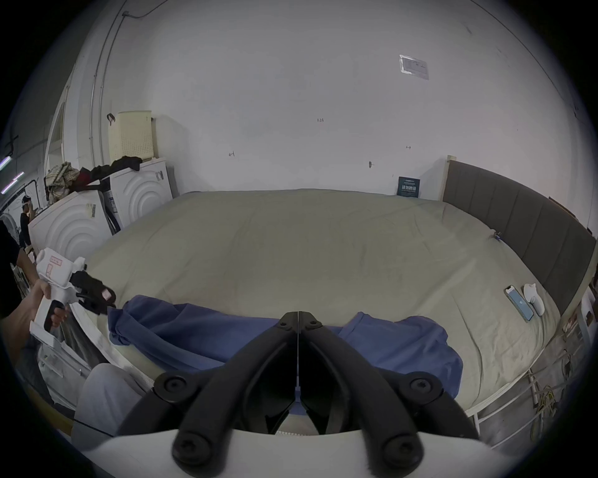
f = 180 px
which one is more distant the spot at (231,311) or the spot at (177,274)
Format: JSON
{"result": "spot at (177,274)"}
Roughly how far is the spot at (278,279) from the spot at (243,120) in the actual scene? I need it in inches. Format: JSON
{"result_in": 45.5}
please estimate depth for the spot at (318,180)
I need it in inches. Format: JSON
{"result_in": 45.7}
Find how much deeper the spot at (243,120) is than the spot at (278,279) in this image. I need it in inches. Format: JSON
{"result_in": 24.2}
